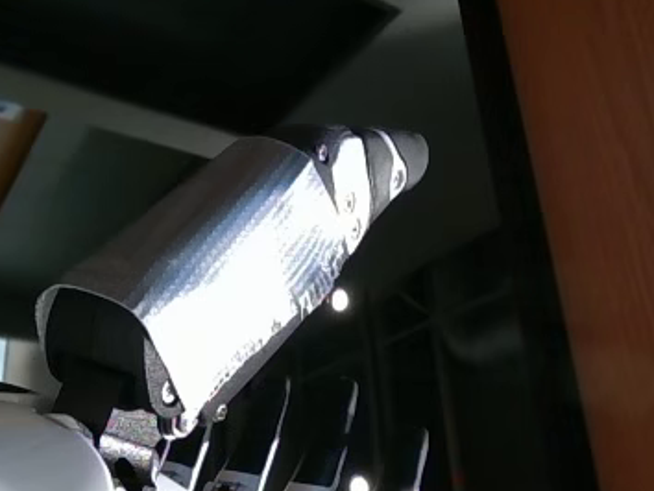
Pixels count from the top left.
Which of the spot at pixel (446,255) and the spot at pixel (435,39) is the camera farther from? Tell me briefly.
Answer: The spot at pixel (446,255) is further.
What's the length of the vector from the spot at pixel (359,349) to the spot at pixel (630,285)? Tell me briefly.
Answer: roughly 15.2 feet
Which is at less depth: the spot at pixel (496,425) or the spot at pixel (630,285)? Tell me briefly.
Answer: It's the spot at pixel (630,285).
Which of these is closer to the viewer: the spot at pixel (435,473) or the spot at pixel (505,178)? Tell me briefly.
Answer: The closer one is the spot at pixel (505,178).
